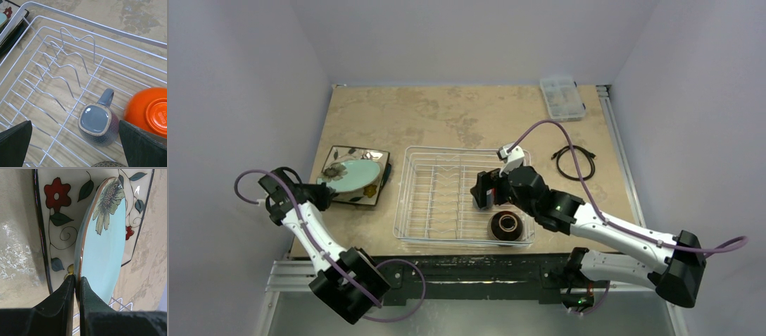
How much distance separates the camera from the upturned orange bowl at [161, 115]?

The upturned orange bowl at [161, 115] lies at roughly 8.5 inches from the camera.

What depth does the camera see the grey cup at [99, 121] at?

The camera sees the grey cup at [99, 121] at a depth of 8.0 inches.

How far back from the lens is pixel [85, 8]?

In camera coordinates, pixel [85, 8] has a depth of 16.9 inches.

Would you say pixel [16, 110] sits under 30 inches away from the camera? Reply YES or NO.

YES.

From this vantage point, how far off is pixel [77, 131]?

The distance from the camera to pixel [77, 131] comes out to 12.5 inches.

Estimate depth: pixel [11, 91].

Pixel [11, 91] is at a depth of 15.4 inches.

